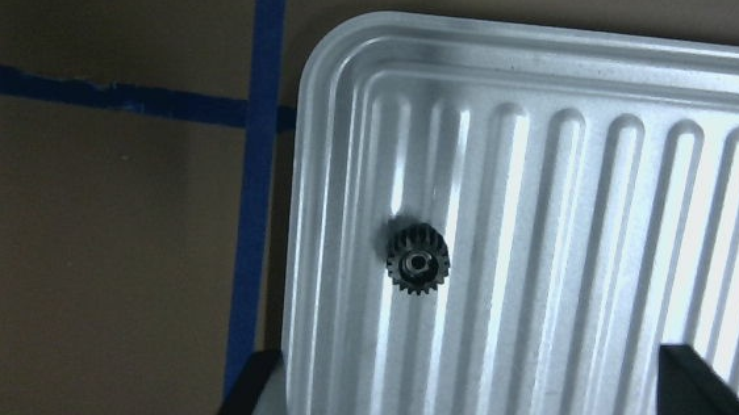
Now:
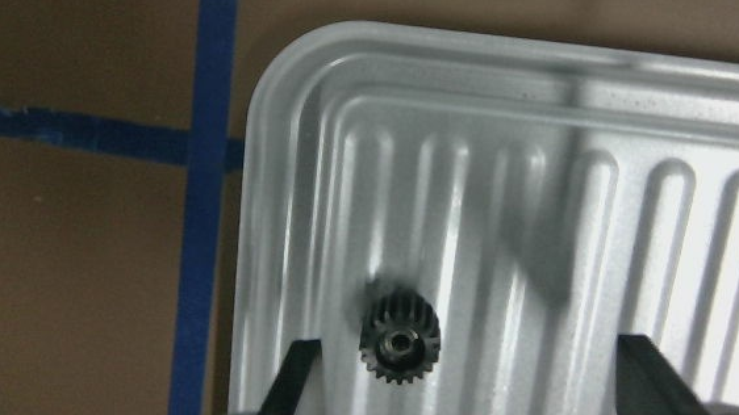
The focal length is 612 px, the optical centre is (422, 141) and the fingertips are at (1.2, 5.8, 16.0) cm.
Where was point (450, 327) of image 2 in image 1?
[456, 252]
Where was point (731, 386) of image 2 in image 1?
[675, 295]
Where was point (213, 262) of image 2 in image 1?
[266, 205]
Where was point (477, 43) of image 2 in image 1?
[477, 27]
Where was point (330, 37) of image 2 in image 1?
[363, 24]
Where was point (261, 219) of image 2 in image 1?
[307, 170]
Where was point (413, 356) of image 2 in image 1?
[428, 273]
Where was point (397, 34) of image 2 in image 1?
[415, 21]
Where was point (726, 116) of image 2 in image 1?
[667, 80]
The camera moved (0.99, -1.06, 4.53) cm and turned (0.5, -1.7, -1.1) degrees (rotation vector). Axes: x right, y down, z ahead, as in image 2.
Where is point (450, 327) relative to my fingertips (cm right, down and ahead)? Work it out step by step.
In image 1: (456, 252)
Lens distortion: small
Corrected for the turn = (456, 252) rotated by (-0.5, 1.7, 1.1) degrees = (472, 259)
Disparity in y = 259 - 327 = -68 px
Pixels from centre = 259 - 141 = 118 px
Depth = (focal length * move down - pixels from centre * move ahead) / disparity = (612 * (-1.06) - 118 * 4.53) / (-68) = (-648.72 - 534.54) / (-68) = -1183.26 / (-68) = 17.4 cm
Right of the camera = (x - centre x) * depth / focal length = (450 - 422) * 17.4 / 612 = 0.8 cm
Down from the camera = (y - centre y) * depth / focal length = (327 - 141) * 17.4 / 612 = 5.3 cm
From the fingertips = (right, down, depth) - fingertips = (0.8, 5.3, 17.4) - (1.2, 5.8, 16.0) = (-0.4, -0.5, 1.4) cm
If I closed now, would that point be between the fingertips? maybe
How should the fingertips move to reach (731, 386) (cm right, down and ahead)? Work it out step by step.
In image 1: (675, 295)
Lens distortion: small
Corrected for the turn = (675, 295) rotated by (-0.5, 1.7, 1.1) degrees = (694, 308)
Disparity in y = 308 - 386 = -78 px
Pixels from centre = 308 - 141 = 167 px
Depth = (focal length * move down - pixels from centre * move ahead) / disparity = (612 * (-1.06) - 167 * 4.53) / (-78) = (-648.72 - 756.51) / (-78) = -1405.23 / (-78) = 18.0 cm
Right of the camera = (x - centre x) * depth / focal length = (731 - 422) * 18.0 / 612 = 9.1 cm
Down from the camera = (y - centre y) * depth / focal length = (386 - 141) * 18.0 / 612 = 7.2 cm
From the fingertips = (right, down, depth) - fingertips = (9.1, 7.2, 18.0) - (1.2, 5.8, 16.0) = (7.9, 1.4, 2.0) cm
If I closed now, would that point be between the fingertips? no
